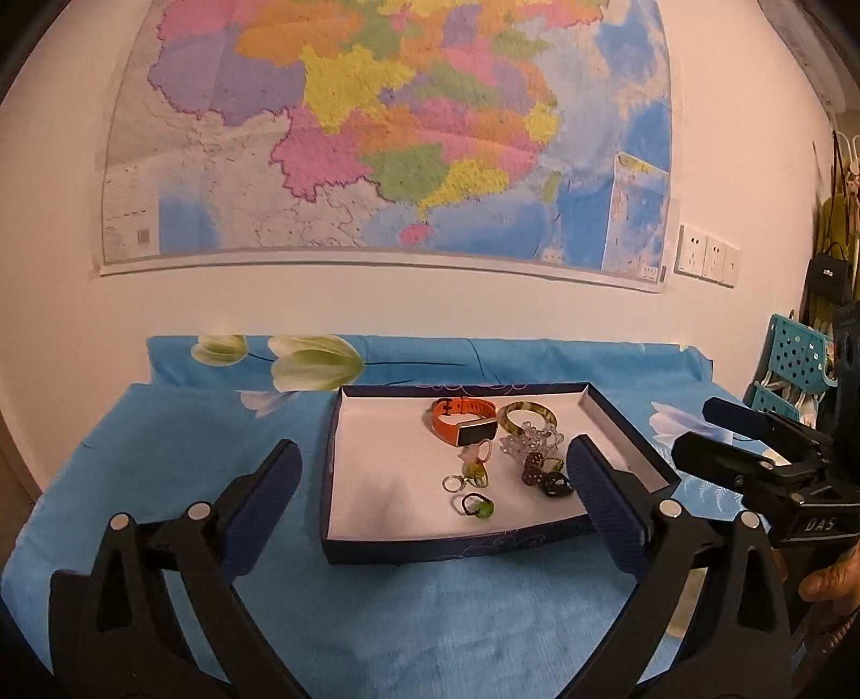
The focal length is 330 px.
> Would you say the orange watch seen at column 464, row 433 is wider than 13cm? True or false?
False.
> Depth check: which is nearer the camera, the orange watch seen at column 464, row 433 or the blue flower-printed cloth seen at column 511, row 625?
blue flower-printed cloth
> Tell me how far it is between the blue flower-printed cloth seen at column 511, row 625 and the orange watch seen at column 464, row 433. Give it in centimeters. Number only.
17.7
